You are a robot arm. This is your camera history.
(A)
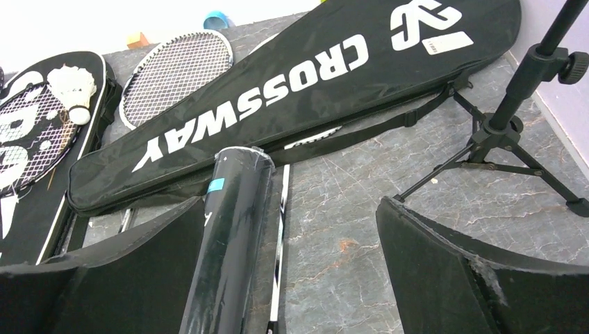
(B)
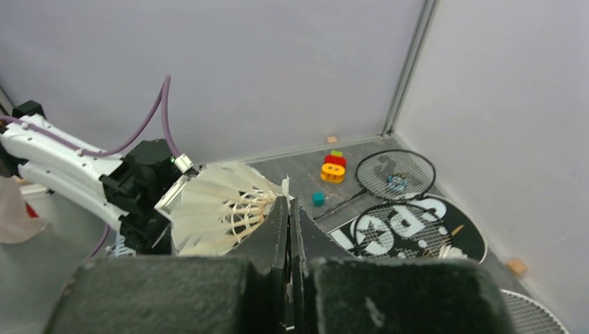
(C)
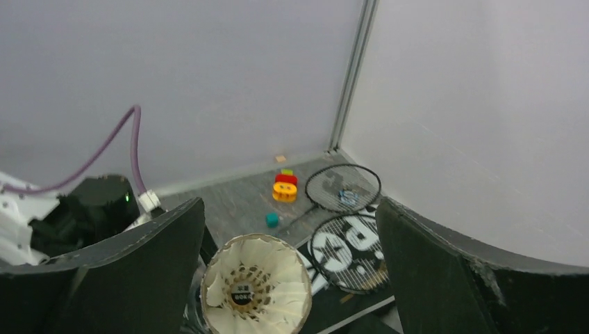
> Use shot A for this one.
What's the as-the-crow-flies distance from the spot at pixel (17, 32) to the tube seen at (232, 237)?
649 millimetres
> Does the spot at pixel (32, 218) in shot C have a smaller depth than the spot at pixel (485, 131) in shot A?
No
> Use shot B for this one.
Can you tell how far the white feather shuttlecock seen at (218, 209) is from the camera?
151 millimetres
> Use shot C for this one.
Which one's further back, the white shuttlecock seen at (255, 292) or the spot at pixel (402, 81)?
The spot at pixel (402, 81)
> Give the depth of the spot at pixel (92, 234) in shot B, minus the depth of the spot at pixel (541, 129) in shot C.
140 millimetres
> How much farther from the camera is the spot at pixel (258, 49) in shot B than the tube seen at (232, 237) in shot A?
452 millimetres
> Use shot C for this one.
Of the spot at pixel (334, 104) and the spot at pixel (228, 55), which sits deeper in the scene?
The spot at pixel (334, 104)
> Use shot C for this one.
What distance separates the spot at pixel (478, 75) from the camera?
612 millimetres
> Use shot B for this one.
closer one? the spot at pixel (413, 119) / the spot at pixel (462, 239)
The spot at pixel (462, 239)
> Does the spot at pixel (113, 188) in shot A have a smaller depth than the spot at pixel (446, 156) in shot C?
Yes
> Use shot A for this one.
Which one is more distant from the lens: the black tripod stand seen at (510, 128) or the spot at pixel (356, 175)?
The spot at pixel (356, 175)
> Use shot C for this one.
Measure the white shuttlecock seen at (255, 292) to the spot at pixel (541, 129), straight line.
598 millimetres
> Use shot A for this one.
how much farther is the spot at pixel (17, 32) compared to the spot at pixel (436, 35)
144 millimetres
